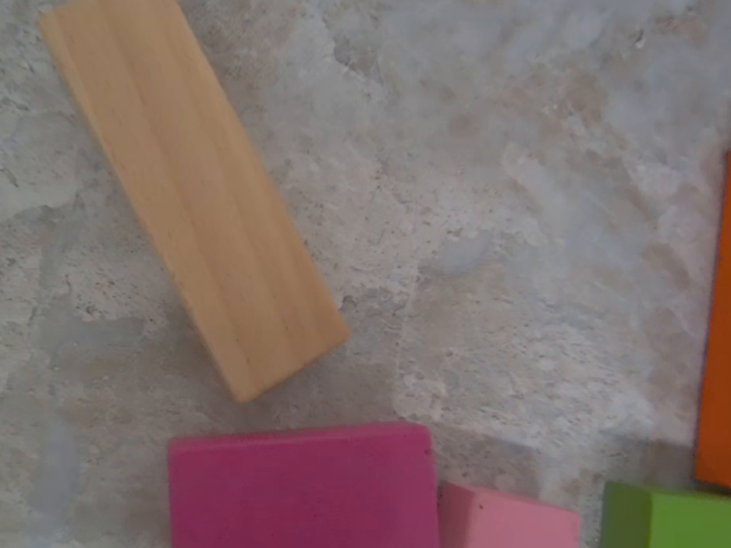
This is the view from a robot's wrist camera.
Operator: Please identify which of the spot at (669,6) and the spot at (246,516) is nearest the camera.
A: the spot at (246,516)
B: the spot at (669,6)
Robot: A
Operator: Estimate depth: the magenta block at (299,503).
A: 2 cm
B: 6 cm
C: 4 cm
D: 10 cm
Robot: D
Operator: What's the depth of the spot at (17,97) in this frame?
A: 6 cm
B: 3 cm
C: 20 cm
D: 11 cm
Robot: D
Operator: In this picture, how far from the camera is the plain wood block at (192,178)?
A: 11 cm
B: 22 cm
Robot: A
Operator: Between the plain wood block at (192,178) and the magenta block at (299,503), how far is it?
A: 4 cm
B: 7 cm
C: 12 cm
Robot: B
Operator: How far is the spot at (267,377) from where the picture was taken?
A: 11 cm
B: 5 cm
C: 23 cm
Robot: A
